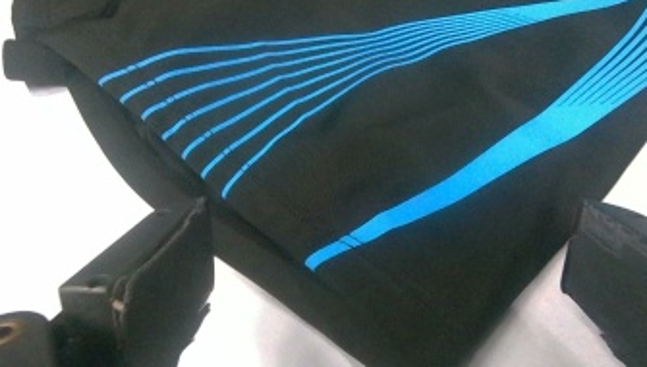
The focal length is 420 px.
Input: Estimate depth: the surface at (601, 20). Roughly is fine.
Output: Maybe 15 cm.
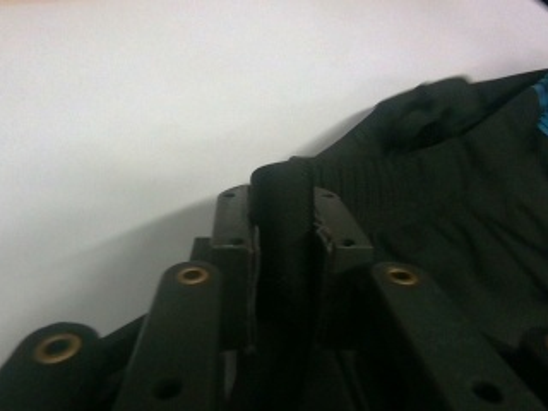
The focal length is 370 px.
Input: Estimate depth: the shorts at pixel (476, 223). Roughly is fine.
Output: Maybe 18 cm.
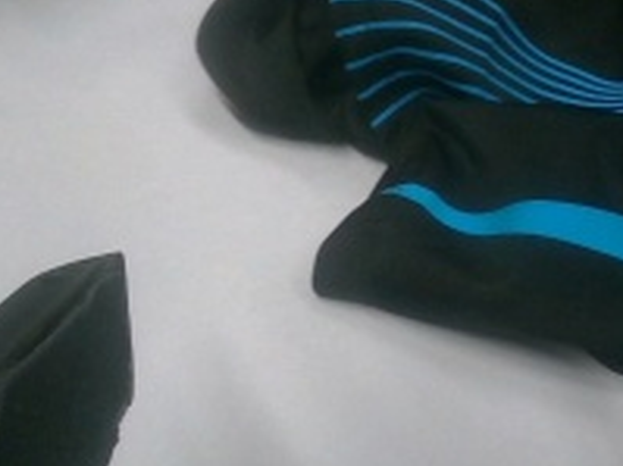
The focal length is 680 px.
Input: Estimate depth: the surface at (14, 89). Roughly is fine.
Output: Maybe 28 cm.
